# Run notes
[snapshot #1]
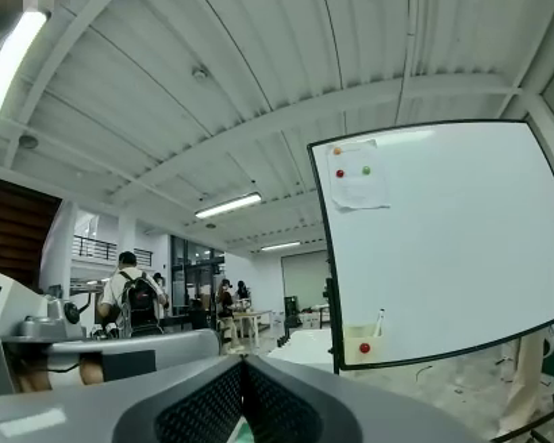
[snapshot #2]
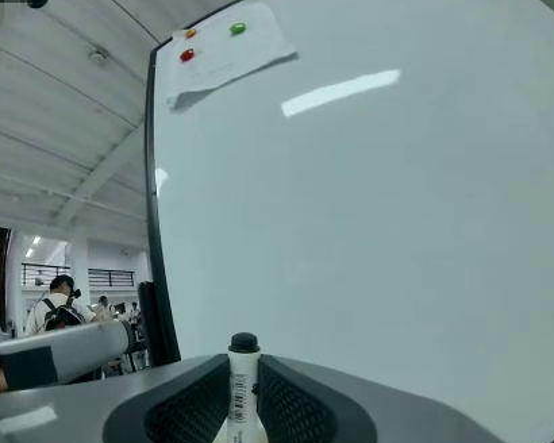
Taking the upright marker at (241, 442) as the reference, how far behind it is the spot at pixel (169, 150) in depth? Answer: Around 0.17 metres
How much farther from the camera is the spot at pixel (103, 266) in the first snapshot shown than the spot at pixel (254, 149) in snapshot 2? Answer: 2.60 metres
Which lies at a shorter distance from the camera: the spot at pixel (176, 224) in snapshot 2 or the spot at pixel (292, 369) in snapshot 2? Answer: The spot at pixel (292, 369) in snapshot 2
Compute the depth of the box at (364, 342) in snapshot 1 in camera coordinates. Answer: Around 0.56 metres
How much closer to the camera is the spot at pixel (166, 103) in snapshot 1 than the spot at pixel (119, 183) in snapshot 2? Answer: 0.42 metres
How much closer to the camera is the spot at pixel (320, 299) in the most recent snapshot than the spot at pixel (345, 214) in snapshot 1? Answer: 0.57 metres
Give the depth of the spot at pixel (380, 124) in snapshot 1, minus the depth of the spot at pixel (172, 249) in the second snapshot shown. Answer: 2.03 metres
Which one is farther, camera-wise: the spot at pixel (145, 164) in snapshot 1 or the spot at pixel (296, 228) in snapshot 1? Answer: The spot at pixel (296, 228) in snapshot 1
